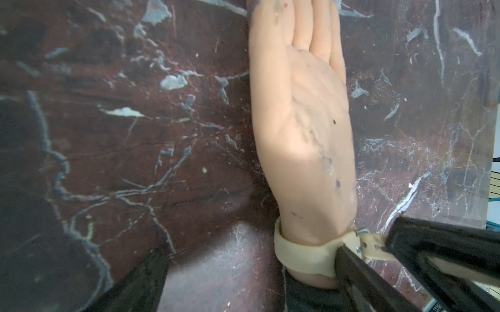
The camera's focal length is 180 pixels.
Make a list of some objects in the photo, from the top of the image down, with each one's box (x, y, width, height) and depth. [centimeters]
1. mannequin hand: [248, 0, 109, 245], 7.7 cm
2. cream watch strap: [274, 218, 121, 60], 9.5 cm

